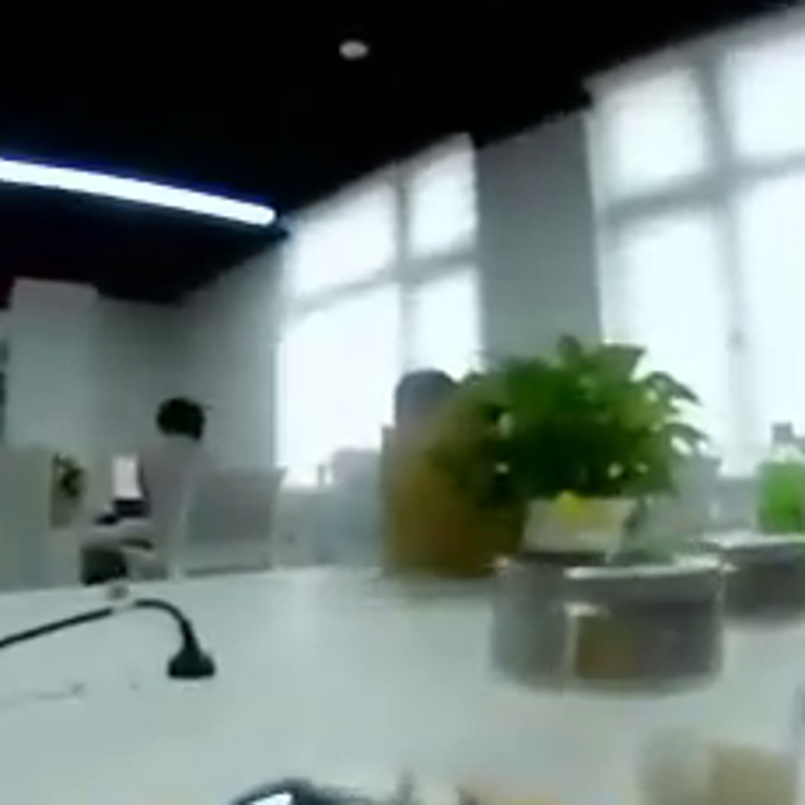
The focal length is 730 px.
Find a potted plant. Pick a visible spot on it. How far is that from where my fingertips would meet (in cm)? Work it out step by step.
Where the fingertips would meet: at (344, 783), depth ≈ 12.4 cm
Potted plant: at (568, 439), depth ≈ 95.8 cm
Forward = object depth − fingertip depth = 95.8 − 12.4 = 83.4 cm
Right of the fingertips ≈ 28.5 cm
Down from the fingertips ≈ -13.5 cm
Total distance = √(forward² + right² + down²) = √(83.4² + 28.5² + (-13.5)²) = 89.2 cm
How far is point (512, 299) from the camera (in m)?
3.135
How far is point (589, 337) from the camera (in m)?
2.832
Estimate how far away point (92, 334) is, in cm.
521.4
